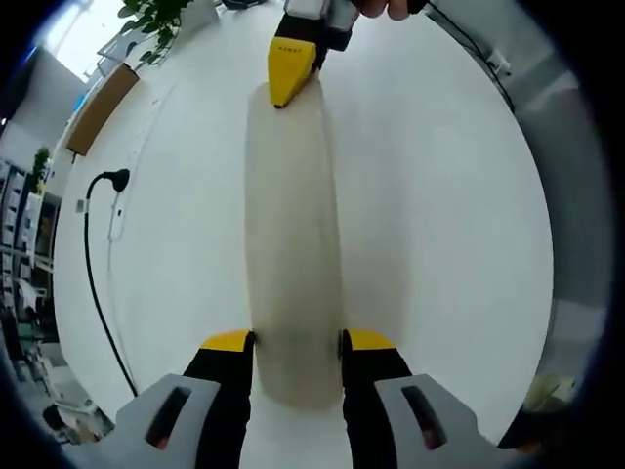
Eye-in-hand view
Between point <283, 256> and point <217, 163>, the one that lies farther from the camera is point <217, 163>.
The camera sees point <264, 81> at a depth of 0.204 m.
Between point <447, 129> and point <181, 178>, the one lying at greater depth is point <181, 178>.
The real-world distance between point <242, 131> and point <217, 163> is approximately 0.043 m.
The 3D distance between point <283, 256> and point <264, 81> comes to 0.233 m.
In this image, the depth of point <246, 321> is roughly 0.155 m.
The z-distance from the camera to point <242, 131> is 0.190 m.
